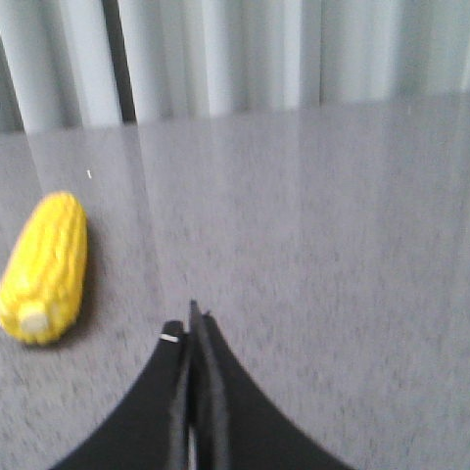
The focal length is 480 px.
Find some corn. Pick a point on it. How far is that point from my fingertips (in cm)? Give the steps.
Where the fingertips would meet: pixel (195, 355), depth ≈ 11.7 cm
Corn: pixel (39, 293), depth ≈ 28.4 cm
Ahead = object depth - fingertip depth = 28.4 - 11.7 = 16.7 cm
Right of the fingertips ≈ -8.7 cm
Down from the fingertips ≈ 0.9 cm
Straight-line distance = sqrt(ahead^2 + right^2 + down^2) = sqrt(16.7^2 + (-8.7)^2 + 0.9^2) = 18.9 cm
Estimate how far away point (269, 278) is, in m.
0.34
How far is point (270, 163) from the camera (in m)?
0.54
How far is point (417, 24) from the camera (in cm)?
69.4
